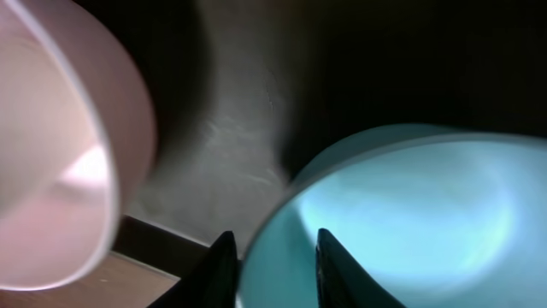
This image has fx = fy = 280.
Question: left or right of the jaws: the light blue bowl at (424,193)
Answer: right

Question: how far do I still have to push forward to be even with the light blue bowl
I need it in millimeters.
Answer: 22 millimetres

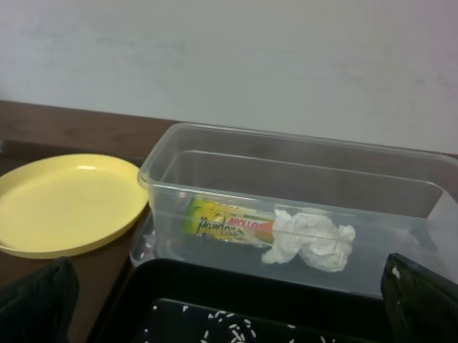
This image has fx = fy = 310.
Question: left or right of the jaws: the yellow plate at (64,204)
Answer: left

Question: how far do I still have to push forward to be even with the yellow plate
I need it in millimeters.
Answer: 243 millimetres

